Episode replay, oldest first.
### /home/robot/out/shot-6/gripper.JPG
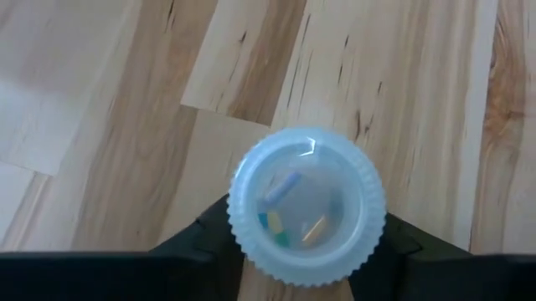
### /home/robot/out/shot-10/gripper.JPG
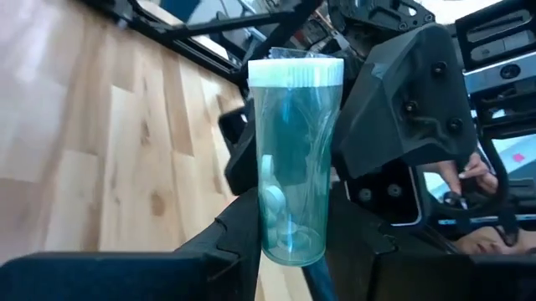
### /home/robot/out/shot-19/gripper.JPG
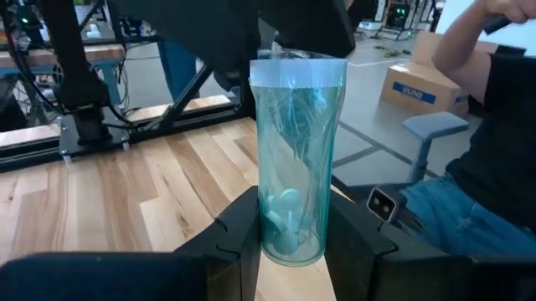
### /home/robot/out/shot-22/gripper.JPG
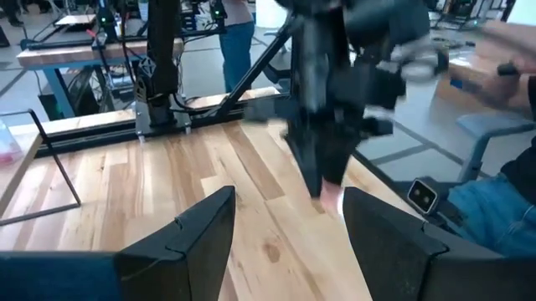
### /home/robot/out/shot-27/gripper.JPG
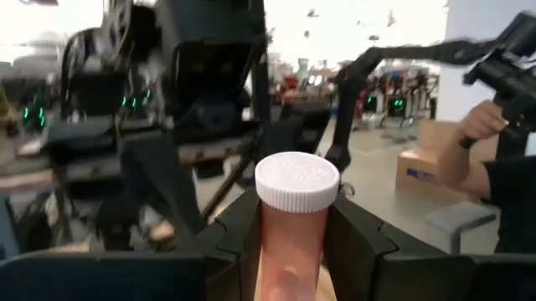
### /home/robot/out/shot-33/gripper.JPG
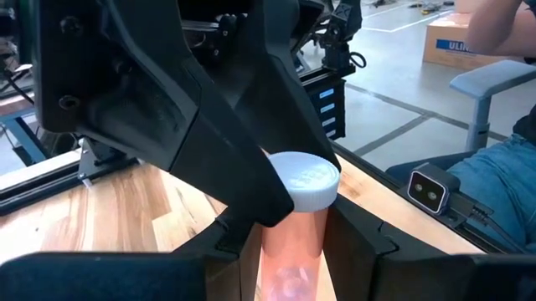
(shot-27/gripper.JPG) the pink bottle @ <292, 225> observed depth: 8.7 centimeters
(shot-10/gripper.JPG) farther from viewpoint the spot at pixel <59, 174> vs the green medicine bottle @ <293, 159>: the spot at pixel <59, 174>
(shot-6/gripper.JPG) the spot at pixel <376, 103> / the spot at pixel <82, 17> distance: 16.0 centimeters
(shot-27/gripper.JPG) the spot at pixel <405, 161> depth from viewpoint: 326.5 centimeters
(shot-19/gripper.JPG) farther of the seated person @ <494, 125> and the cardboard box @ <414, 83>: the cardboard box
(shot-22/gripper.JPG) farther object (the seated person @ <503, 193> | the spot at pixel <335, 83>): the seated person @ <503, 193>
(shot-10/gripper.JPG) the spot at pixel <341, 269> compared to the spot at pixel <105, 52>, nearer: the spot at pixel <341, 269>
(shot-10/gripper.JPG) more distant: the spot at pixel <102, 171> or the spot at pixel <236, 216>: the spot at pixel <102, 171>
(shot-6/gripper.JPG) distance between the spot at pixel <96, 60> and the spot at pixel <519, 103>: 20.4 centimeters
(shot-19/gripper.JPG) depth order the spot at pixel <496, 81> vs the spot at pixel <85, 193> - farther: the spot at pixel <496, 81>
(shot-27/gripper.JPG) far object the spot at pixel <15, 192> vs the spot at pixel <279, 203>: the spot at pixel <15, 192>
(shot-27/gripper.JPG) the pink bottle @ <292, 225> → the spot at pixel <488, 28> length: 327.1 centimeters
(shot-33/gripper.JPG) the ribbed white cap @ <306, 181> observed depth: 8.6 centimeters
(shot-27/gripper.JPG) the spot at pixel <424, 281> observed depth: 4.6 centimeters
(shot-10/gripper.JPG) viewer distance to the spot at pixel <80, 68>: 39.7 centimeters
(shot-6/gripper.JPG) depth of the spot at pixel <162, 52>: 13.7 centimeters
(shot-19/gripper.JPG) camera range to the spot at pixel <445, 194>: 70.0 centimeters
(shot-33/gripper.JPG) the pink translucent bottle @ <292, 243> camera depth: 8.9 centimeters
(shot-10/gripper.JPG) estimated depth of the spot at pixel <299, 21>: 66.0 centimeters
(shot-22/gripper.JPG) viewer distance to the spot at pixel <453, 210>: 40.2 centimeters
